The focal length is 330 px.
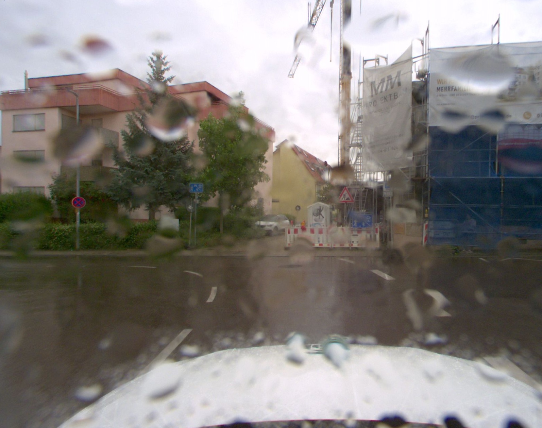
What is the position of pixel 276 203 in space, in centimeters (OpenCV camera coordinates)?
(101, -131, 4253)

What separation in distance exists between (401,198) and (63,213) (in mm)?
24147

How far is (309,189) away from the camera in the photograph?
40.7 m

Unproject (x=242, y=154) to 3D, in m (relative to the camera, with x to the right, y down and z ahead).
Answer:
(-1.47, -3.27, 18.85)

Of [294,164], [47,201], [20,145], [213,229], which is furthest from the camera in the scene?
[294,164]

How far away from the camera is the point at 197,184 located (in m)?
17.3

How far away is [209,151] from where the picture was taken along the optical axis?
798 inches

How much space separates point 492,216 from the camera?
12.6m

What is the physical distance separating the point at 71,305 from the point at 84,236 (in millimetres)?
3536

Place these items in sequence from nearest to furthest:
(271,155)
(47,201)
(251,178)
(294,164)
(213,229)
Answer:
1. (251,178)
2. (213,229)
3. (47,201)
4. (271,155)
5. (294,164)

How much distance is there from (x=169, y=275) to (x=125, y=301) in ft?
11.3

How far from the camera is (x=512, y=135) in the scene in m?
11.4

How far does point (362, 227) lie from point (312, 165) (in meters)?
31.3

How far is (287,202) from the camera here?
41927 millimetres

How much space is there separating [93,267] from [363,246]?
14.1m

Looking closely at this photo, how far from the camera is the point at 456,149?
1305cm

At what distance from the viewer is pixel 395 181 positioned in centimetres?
1499

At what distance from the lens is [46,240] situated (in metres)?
19.5

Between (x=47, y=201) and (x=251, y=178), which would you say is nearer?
(x=251, y=178)

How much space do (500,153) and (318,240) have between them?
830cm

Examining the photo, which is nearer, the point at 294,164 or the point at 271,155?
the point at 271,155

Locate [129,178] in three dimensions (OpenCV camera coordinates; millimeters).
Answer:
(-8142, -2039, 20824)
